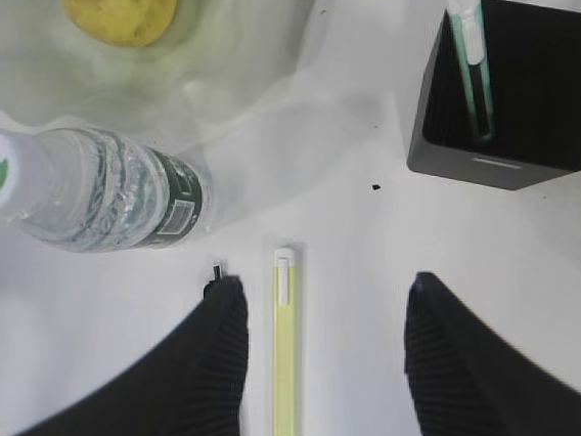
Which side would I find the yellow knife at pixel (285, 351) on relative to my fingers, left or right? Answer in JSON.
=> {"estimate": "left"}
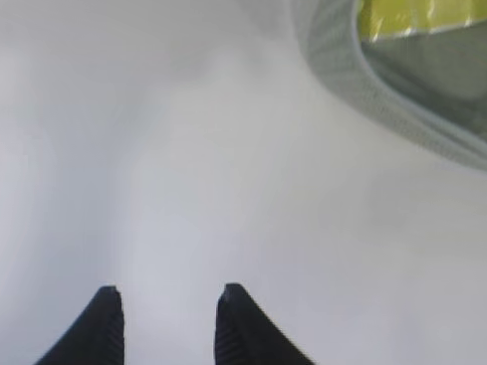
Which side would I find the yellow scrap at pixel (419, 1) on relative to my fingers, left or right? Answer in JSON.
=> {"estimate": "right"}
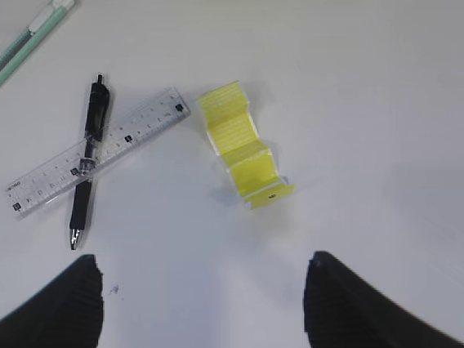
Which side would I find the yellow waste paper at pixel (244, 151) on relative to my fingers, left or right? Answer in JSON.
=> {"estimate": "right"}
